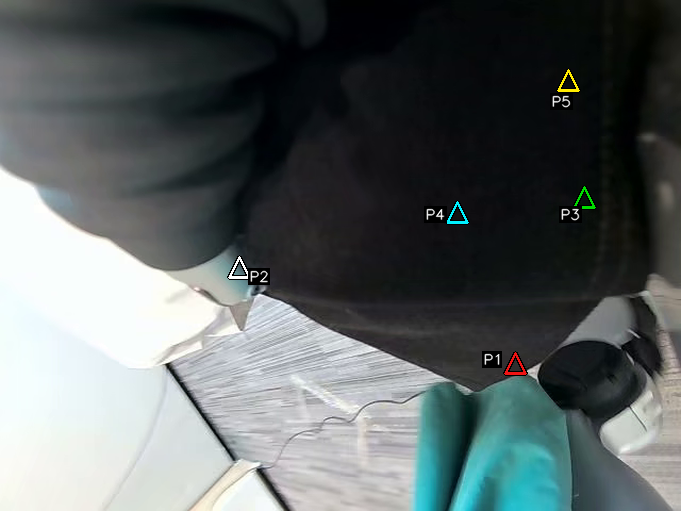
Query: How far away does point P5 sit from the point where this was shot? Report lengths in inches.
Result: Around 2.7 inches
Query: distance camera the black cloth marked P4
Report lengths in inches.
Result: Around 3.4 inches
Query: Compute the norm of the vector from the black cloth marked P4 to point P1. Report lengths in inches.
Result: Around 2.4 inches
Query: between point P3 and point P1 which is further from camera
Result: Point P1
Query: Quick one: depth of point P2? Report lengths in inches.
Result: Around 3.8 inches
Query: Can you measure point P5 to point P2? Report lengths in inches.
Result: Around 3.7 inches
